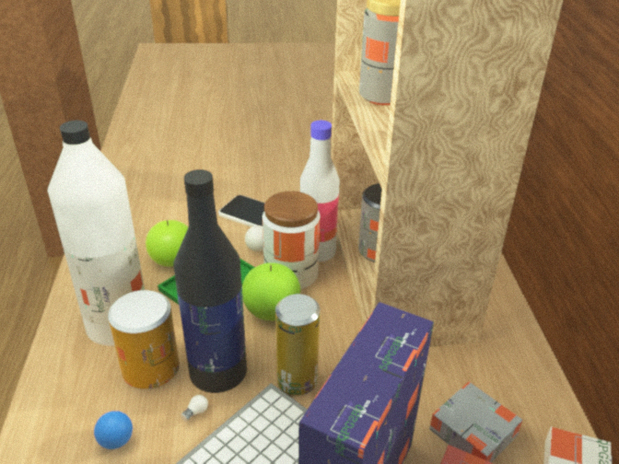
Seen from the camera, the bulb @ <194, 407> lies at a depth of 0.787 m.
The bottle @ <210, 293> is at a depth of 0.726 m.
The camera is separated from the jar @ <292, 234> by 0.915 m.
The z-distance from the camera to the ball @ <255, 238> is 1.033 m.
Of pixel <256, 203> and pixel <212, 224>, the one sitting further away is pixel <256, 203>.
